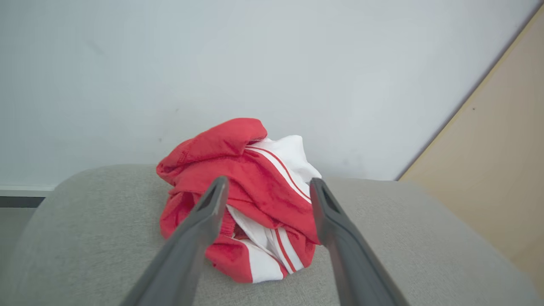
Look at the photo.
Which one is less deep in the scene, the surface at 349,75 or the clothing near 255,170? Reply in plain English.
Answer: Of the surface at 349,75 and the clothing near 255,170, nearest the camera position is the clothing near 255,170.
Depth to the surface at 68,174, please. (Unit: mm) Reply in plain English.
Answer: From where the picture was taken, the surface at 68,174 is about 498 mm away.
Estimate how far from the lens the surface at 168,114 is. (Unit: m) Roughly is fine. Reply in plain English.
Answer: Along the camera's viewing axis, the surface at 168,114 is 0.50 m out.
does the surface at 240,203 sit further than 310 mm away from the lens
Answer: nope
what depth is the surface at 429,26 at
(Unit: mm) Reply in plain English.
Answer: Measured from the camera, the surface at 429,26 is 572 mm away.
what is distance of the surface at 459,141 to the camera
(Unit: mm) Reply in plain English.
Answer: From the viewpoint of this photo, the surface at 459,141 is 764 mm away.
